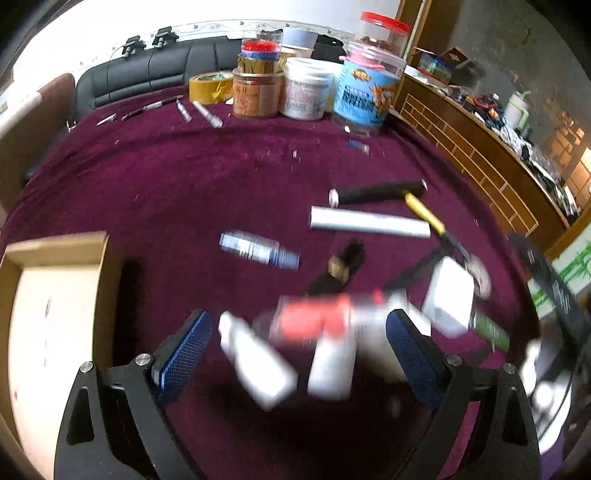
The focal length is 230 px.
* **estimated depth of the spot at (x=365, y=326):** 14.6cm
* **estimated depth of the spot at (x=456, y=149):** 73.1cm
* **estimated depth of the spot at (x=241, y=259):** 18.1cm
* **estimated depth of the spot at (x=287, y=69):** 27.8cm
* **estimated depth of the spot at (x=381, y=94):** 27.7cm
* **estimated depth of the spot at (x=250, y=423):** 11.3cm
